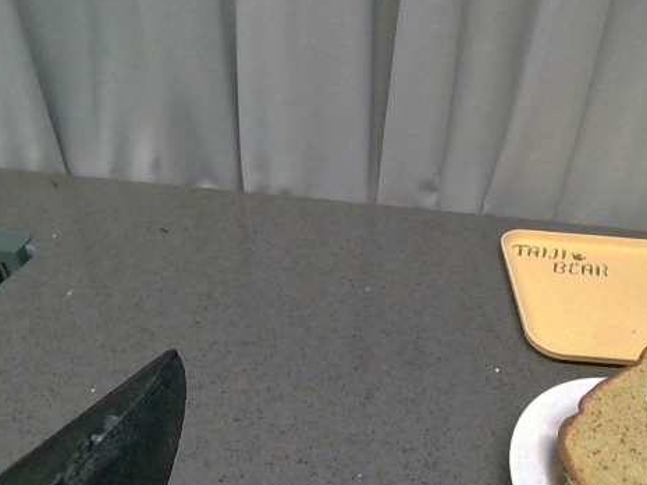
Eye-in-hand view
Estimate the distance from the camera to the plate near (536, 477).
A. 356 mm B. 535 mm
Answer: A. 356 mm
distance from camera to the spot at (240, 109)?
A. 373 mm B. 720 mm
Answer: B. 720 mm
Roughly how far is the spot at (501, 211) from the plate near (536, 477) in the actual scene?
A. 426 mm B. 288 mm
Answer: A. 426 mm
distance camera the spot at (500, 311)
A. 969 mm B. 559 mm C. 322 mm
Answer: B. 559 mm
Say the depth of the spot at (642, 160).
A. 1093 mm B. 658 mm C. 1814 mm
Answer: B. 658 mm
